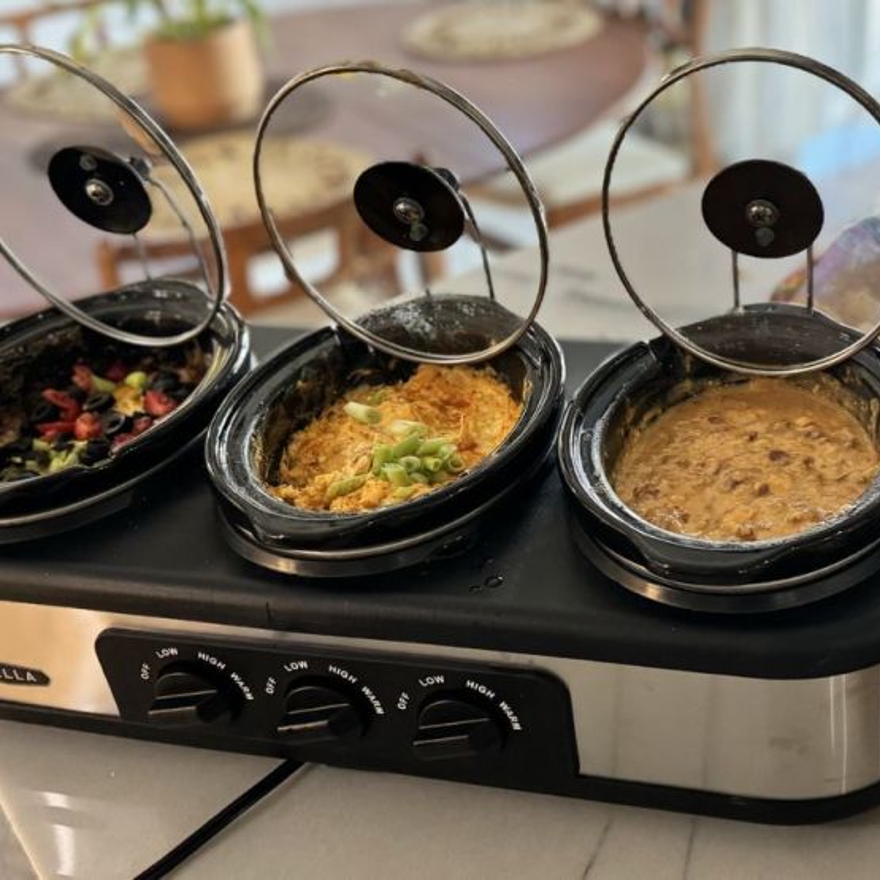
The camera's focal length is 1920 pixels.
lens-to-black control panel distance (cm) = 106.0
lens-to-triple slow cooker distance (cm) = 103.0
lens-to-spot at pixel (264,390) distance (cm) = 116.2
